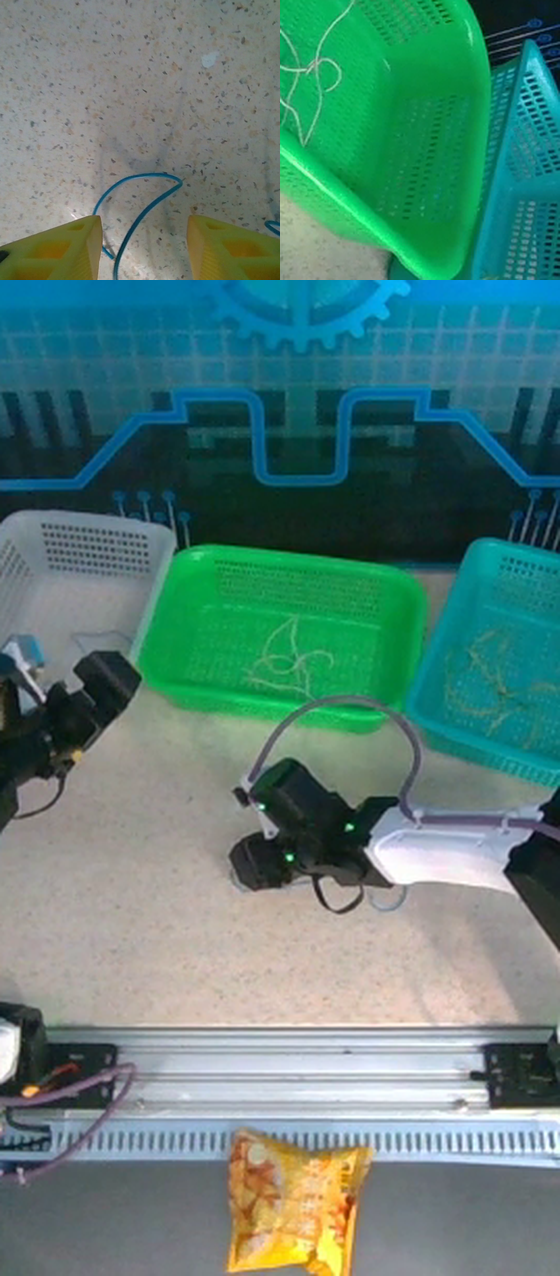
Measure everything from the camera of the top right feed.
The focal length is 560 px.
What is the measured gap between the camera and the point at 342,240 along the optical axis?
0.478 metres

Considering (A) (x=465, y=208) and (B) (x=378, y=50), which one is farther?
(B) (x=378, y=50)

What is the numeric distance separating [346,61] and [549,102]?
11.91 inches

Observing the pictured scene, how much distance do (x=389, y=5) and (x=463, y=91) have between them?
10.7 cm

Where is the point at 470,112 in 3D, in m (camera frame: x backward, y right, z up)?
(-0.532, 0.044, 0.025)

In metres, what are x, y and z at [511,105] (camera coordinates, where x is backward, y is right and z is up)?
(-0.577, 0.088, 0.034)

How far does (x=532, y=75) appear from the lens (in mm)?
693

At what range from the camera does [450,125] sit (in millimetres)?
529

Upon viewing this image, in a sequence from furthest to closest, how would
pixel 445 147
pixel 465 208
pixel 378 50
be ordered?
pixel 378 50
pixel 445 147
pixel 465 208

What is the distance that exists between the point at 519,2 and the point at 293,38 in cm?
36.0

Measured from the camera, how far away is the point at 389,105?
21.83 inches

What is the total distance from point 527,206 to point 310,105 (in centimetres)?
42.4

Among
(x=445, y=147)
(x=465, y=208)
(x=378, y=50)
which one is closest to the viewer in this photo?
(x=465, y=208)

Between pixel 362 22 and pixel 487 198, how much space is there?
0.655 ft

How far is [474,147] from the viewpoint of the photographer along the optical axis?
510 millimetres

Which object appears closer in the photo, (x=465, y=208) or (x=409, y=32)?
(x=465, y=208)

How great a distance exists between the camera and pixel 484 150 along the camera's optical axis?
1.691ft

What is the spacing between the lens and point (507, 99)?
0.588m

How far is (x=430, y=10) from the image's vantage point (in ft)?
1.741

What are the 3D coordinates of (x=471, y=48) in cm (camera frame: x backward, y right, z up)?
(-54.7, 4.7, 8.8)

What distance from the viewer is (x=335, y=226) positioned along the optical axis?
42.7 centimetres
